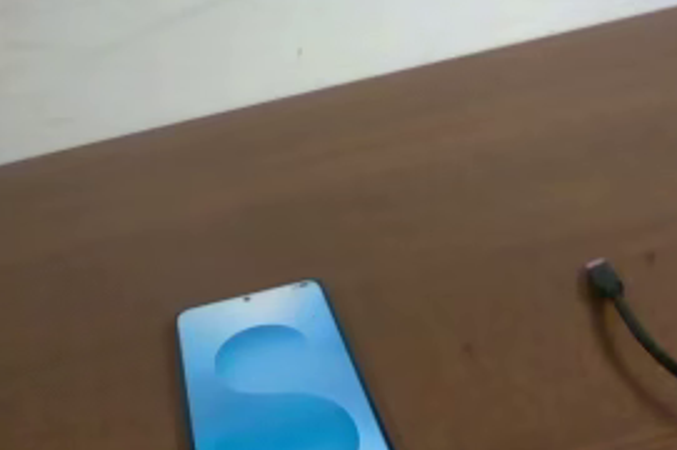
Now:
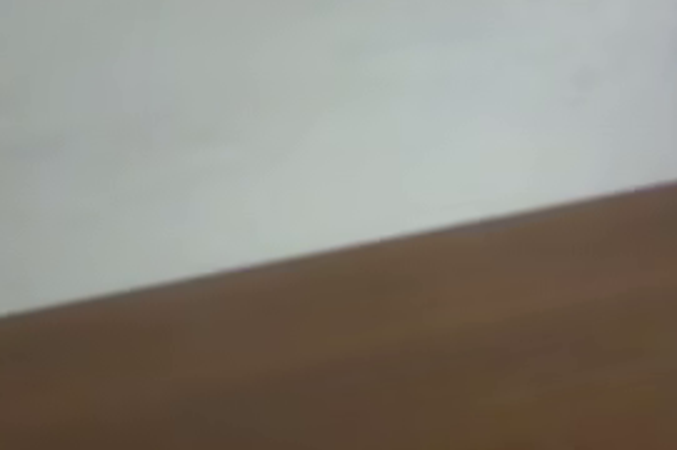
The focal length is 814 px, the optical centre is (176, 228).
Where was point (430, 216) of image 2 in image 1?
[489, 35]
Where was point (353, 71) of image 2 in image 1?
out of view
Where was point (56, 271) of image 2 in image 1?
[91, 107]
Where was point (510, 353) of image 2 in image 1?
[578, 152]
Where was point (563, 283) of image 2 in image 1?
[636, 86]
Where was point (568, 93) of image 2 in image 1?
out of view
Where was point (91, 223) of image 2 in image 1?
[125, 54]
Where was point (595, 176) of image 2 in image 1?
out of view
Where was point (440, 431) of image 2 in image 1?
[500, 224]
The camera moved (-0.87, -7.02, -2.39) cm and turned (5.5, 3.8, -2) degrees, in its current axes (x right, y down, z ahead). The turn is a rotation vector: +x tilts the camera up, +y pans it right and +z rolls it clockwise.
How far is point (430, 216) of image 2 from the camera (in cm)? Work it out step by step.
Same point in image 1: (489, 35)
Lens distortion: small
With the camera's turn undone = (489, 35) rotated by (-5.5, -3.8, 2) degrees = (429, 129)
Parallax in y = 129 - 216 = -87 px
Pixels from centre = 129 - 228 = -99 px
Depth = (focal length * move down - pixels from centre * move ahead) / parallax = (814 * (-7.02) - (-99) * (-2.39)) / (-87) = (-5714.28 - 236.61) / (-87) = -5950.89 / (-87) = 68.4 cm
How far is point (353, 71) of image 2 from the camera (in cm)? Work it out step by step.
Same point in image 1: out of view, so can't triangulate
Estimated depth: about 61.0 cm
